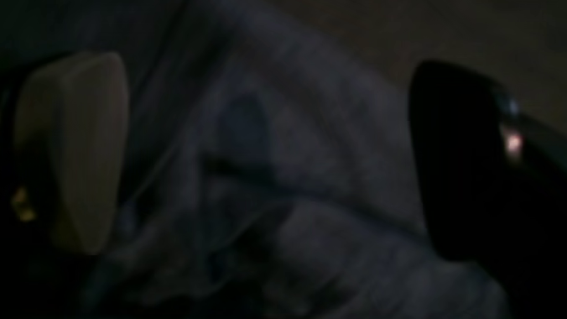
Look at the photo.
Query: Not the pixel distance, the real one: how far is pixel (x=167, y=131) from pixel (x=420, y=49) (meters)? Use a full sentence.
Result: The distance from pixel (x=167, y=131) to pixel (x=420, y=49) is 0.113 m.
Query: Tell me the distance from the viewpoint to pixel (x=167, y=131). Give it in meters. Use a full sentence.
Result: Judging by eye, pixel (x=167, y=131) is 0.163 m from the camera.
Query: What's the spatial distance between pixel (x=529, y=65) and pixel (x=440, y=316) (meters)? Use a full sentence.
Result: The estimated distance from pixel (x=440, y=316) to pixel (x=529, y=65) is 0.127 m.
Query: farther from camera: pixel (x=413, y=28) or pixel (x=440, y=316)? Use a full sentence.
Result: Looking at pixel (x=413, y=28) and pixel (x=440, y=316), the one further back is pixel (x=440, y=316).
